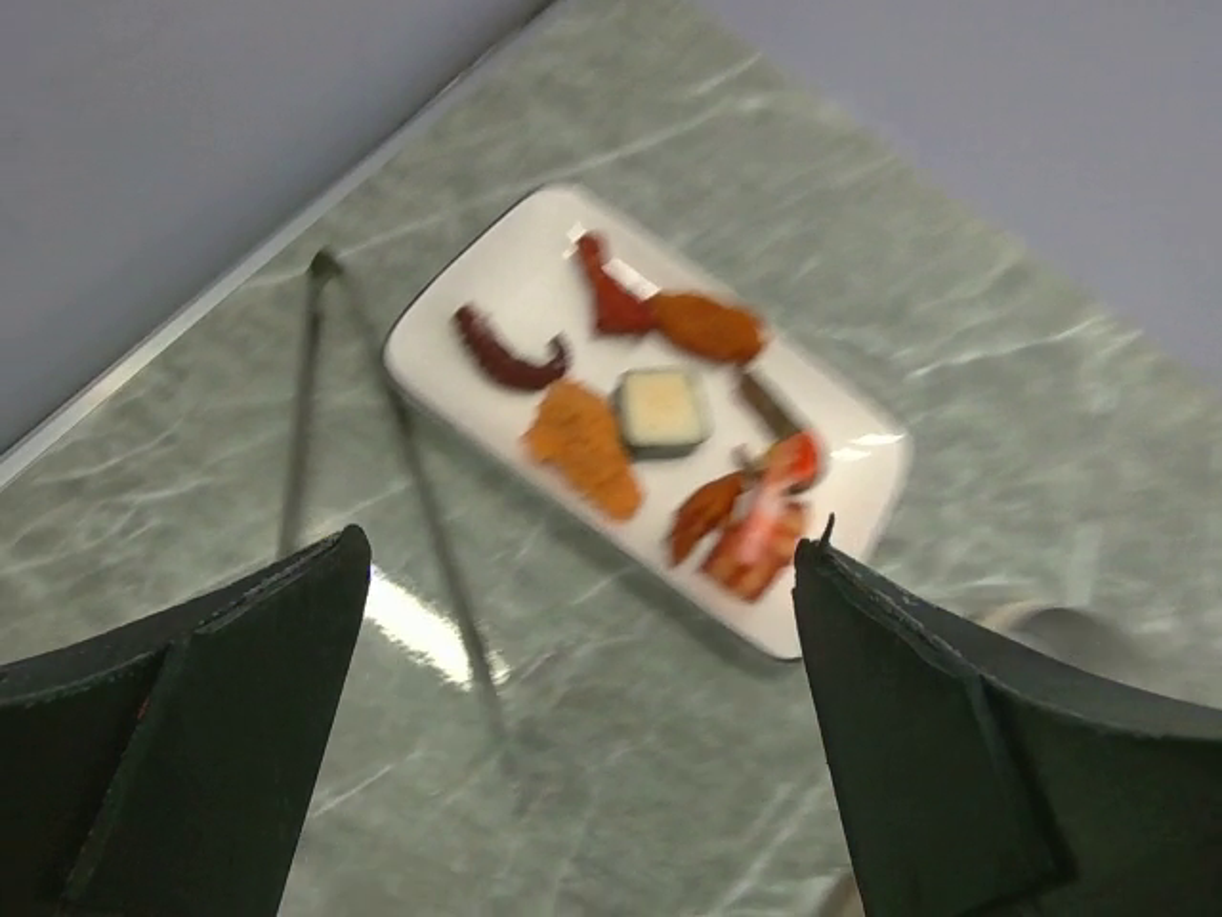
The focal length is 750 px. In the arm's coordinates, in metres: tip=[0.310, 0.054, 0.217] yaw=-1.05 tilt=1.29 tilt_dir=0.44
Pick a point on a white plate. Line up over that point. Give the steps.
White plate: at (516, 272)
Spot straight below the gripper: (465, 675)
Error right in the picture: about 0.005 m
Error up in the picture: about 0.199 m
Picture right, in the arm's axes = (cos(yaw), sin(yaw)) = (cos(-1.05), sin(-1.05)) = (0.498, -0.867)
Picture up, in the arm's axes = (-sin(yaw), cos(yaw)) = (0.867, 0.498)
Move = error right * picture right + error up * picture up = 0.005 * (0.498, -0.867) + 0.199 * (0.867, 0.498) = (0.175, 0.095) m
Goal = tip + move = (0.310, 0.054) + (0.175, 0.095) = (0.485, 0.149) m
Distance to move = sqrt(0.175^2 + 0.095^2) = 0.199 m
Lined up to begin with (within 0.02 m)? 0.199 >= 0.02, so no
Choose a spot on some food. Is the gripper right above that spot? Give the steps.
Food: at (569, 438)
Spot straight below the gripper: (465, 675)
Error right in the picture: about 0.033 m
Error up in the picture: about 0.101 m
Picture right, in the arm's axes = (cos(yaw), sin(yaw)) = (cos(-1.05), sin(-1.05)) = (0.498, -0.867)
Picture up, in the arm's axes = (-sin(yaw), cos(yaw)) = (0.867, 0.498)
Move = error right * picture right + error up * picture up = 0.033 * (0.498, -0.867) + 0.101 * (0.867, 0.498) = (0.104, 0.022) m
Goal = tip + move = (0.310, 0.054) + (0.104, 0.022) = (0.414, 0.076) m
Distance to move = sqrt(0.104^2 + 0.022^2) = 0.106 m
Lined up (within 0.02 m)? 0.106 >= 0.02, so no
